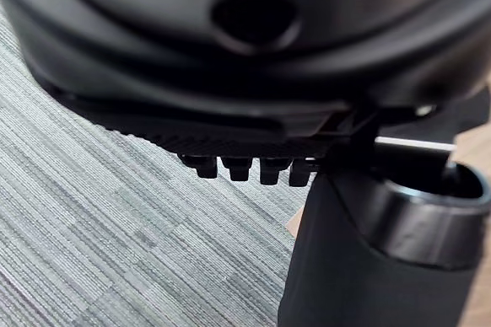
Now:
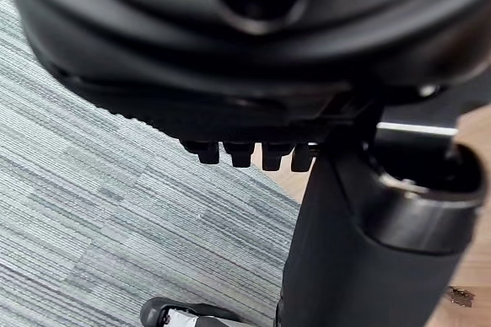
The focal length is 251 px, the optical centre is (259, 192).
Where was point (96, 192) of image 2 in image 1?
[132, 234]
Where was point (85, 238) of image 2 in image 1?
[107, 280]
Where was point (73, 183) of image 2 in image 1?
[114, 221]
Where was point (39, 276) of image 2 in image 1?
[49, 312]
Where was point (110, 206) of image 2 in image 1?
[141, 250]
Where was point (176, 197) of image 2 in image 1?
[207, 254]
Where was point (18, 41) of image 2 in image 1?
hidden
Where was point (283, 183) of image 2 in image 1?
hidden
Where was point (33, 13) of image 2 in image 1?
moved
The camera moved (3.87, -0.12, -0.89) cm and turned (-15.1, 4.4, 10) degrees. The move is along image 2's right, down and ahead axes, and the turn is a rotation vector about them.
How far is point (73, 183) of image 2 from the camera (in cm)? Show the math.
Same point in image 1: (114, 221)
Lens distortion: small
With the camera's turn undone = (114, 221) rotated by (15.1, -4.4, -10) degrees = (90, 182)
Shift in x = 90 − 73 = 17 px
Pixels from centre = 90 − 259 = -169 px
Depth = (focal length × move right − pixels from centre × move ahead) ÷ shift = (251 × 3.87 − (-169) × (-0.89)) ÷ 17 = (971.37 − 150.41) ÷ 17 = 820.96 ÷ 17 = 48.3 cm
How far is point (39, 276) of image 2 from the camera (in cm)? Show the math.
Same point in image 1: (49, 312)
Lens distortion: small
With the camera's turn undone = (49, 312) rotated by (15.1, -4.4, -10) degrees = (57, 277)
Shift in x = 57 − 39 = 18 px
Pixels from centre = 57 − 259 = -202 px
Depth = (focal length × move right − pixels from centre × move ahead) ÷ shift = (251 × 3.87 − (-202) × (-0.89)) ÷ 18 = (971.37 − 179.78) ÷ 18 = 791.59 ÷ 18 = 44.0 cm
